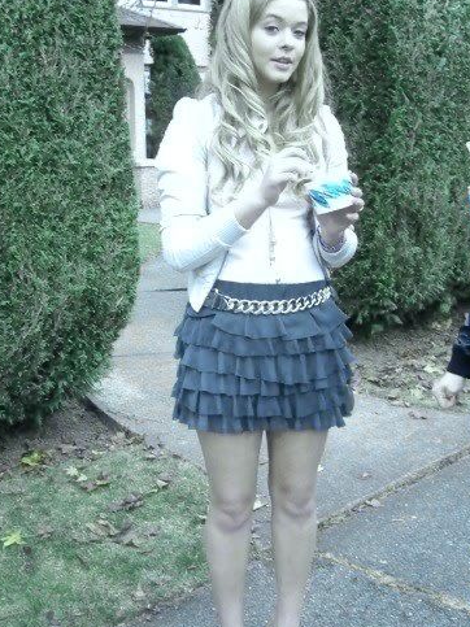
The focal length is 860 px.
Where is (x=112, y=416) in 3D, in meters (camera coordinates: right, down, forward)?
(-0.68, 0.57, 4.71)

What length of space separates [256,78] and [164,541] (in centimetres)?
195

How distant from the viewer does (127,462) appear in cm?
417

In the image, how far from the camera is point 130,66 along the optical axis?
17.6 meters

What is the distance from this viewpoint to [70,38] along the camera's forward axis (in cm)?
404

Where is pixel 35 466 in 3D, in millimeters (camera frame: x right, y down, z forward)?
(-966, 742, 4107)

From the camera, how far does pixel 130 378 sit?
5386mm

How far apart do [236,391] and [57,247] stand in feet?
6.49

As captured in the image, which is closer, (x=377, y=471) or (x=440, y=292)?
(x=377, y=471)

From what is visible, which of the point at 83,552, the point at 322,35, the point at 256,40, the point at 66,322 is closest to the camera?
the point at 256,40

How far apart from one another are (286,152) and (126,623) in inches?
70.1

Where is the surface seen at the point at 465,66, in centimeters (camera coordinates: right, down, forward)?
(159, -171, 607)

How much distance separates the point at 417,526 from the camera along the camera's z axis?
12.4 ft

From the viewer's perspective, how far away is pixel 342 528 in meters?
3.74

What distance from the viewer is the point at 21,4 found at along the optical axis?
3.81 meters

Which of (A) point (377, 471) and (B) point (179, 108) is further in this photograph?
(A) point (377, 471)

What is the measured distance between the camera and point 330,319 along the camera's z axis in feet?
8.16

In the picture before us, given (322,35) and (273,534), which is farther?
(322,35)

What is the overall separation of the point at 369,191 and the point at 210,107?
348 centimetres

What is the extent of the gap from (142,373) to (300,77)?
330 centimetres

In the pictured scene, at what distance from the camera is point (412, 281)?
236 inches

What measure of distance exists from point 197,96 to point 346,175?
57 centimetres

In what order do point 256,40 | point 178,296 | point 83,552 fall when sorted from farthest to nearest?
point 178,296 → point 83,552 → point 256,40
